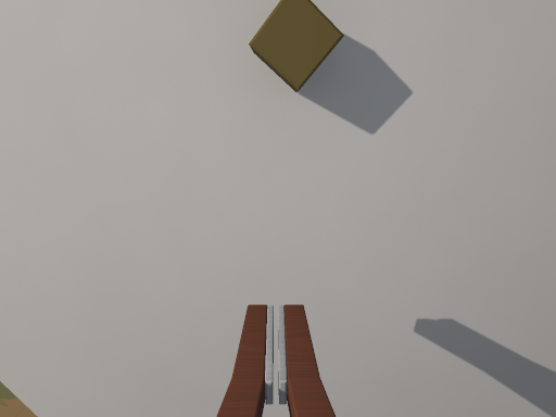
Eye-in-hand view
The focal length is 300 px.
**Roughly how far is the spot at x=544, y=99 from the cube at pixel x=295, y=40 in the actual scene?**
5.0 inches

**Tell me how far into the scene the cube at pixel x=295, y=40 sits, measured from the camera.**
4.5 inches

**what depth is the spot at x=154, y=51 at**
5.5 inches

**How far away from the viewer does the spot at x=199, y=181 sit?**
6.3 inches

**Kindly provide the distance between the spot at x=123, y=325 and the spot at x=154, y=51.**
6.4 inches

**How much distance separates the camera from the spot at x=225, y=375?**
8.1 inches

